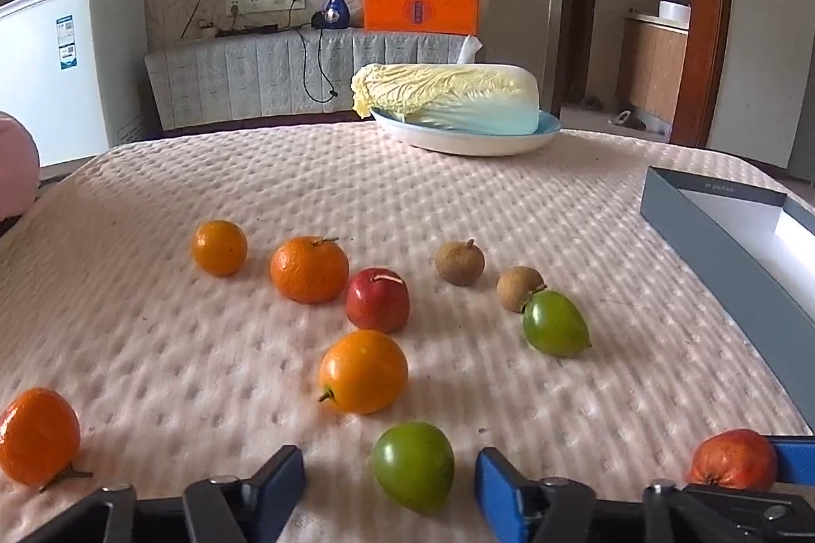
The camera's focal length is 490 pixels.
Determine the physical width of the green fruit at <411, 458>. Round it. 3 cm
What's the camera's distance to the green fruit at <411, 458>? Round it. 15 cm
